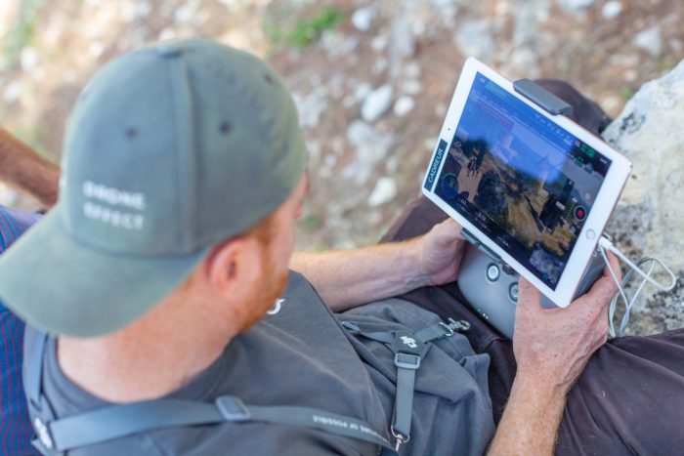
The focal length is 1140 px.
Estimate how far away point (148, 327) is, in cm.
101.5
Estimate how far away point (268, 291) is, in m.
1.068
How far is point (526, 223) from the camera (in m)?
1.253
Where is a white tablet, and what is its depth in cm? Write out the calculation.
Location: (525, 181)
Endpoints: (456, 87), (587, 263)
Apparent size = √((587 − 456)² + (263 − 87)²) = 219 px
Physical size ≈ 24.0 cm
Depth = focal length × physical size / apparent size = 1140 × 24.0 / 219 = 124.9 cm
